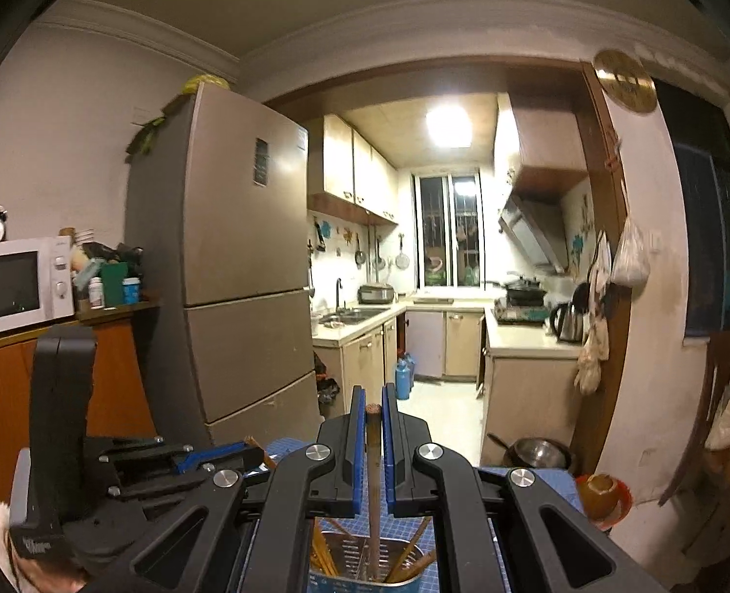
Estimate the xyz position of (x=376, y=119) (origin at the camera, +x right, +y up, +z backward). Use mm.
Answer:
(80, 1389, -2061)

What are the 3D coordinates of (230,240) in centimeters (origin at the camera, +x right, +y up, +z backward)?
(-41.0, 17.5, -84.4)

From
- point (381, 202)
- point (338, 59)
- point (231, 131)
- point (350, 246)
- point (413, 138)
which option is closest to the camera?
point (231, 131)

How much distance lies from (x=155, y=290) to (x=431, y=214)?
10.062 ft

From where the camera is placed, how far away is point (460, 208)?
3.234 meters

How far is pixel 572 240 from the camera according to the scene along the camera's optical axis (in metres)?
1.557

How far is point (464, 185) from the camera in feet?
10.415

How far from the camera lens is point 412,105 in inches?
72.07

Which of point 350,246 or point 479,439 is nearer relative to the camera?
point 479,439

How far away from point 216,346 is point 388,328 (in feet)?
5.652

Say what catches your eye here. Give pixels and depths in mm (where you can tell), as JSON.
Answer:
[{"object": "brown wooden chopstick", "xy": [374, 470]}, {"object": "microwave", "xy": [24, 282]}, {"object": "fridge", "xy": [236, 284], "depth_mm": 872}, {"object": "orange cabinet", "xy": [11, 392]}, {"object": "metal bowl", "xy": [536, 453], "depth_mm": 1171}]

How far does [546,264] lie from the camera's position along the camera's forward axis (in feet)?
6.320

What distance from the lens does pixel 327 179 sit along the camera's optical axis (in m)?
1.819

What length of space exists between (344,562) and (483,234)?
3.361m

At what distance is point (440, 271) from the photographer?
3404 millimetres

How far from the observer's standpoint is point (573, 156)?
3.577 ft

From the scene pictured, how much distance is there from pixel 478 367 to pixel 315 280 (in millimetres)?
1743

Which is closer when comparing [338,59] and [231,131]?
[231,131]
